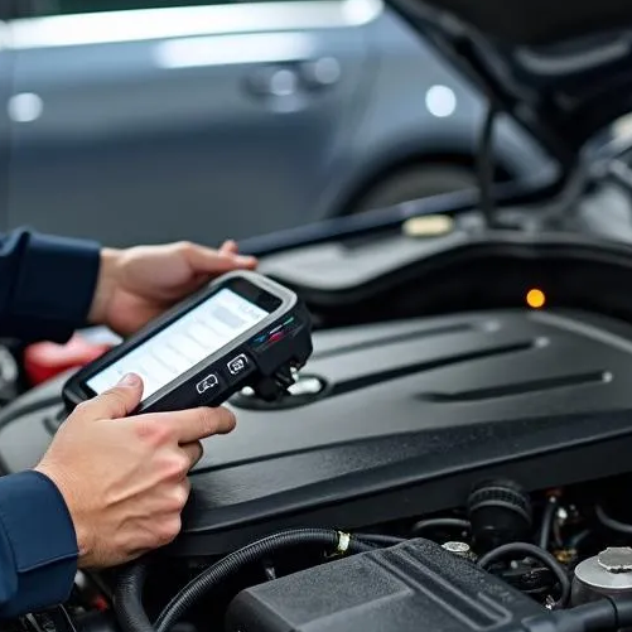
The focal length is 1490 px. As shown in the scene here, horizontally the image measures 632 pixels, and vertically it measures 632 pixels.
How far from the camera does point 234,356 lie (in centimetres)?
156

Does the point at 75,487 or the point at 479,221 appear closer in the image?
the point at 75,487

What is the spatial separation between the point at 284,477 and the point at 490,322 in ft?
1.86

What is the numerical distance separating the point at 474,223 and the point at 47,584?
4.42ft

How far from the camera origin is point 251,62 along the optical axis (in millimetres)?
4096

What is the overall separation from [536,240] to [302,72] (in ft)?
7.08

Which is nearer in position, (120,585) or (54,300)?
(120,585)

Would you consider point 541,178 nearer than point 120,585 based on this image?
No

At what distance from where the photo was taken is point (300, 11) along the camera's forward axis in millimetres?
4254

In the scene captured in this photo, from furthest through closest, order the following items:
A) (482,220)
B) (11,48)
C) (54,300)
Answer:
(11,48) > (482,220) > (54,300)

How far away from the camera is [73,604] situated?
1534mm

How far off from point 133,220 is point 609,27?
2.00m

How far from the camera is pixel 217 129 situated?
403 cm

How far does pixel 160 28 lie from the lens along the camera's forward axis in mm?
4031

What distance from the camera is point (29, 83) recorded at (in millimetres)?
3803

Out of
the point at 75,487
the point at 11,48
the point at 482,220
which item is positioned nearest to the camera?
the point at 75,487

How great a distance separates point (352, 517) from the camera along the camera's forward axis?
4.97 feet

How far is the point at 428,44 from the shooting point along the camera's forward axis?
7.95 feet

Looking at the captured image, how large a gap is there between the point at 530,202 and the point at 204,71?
1.66 metres

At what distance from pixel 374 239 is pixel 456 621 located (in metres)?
1.30

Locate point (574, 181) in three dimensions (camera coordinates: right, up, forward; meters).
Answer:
(0.43, 0.22, 2.45)

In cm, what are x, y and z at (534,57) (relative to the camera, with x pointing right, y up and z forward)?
(35, 41, 233)

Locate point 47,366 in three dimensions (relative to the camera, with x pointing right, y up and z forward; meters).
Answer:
(-0.37, -0.07, 2.09)
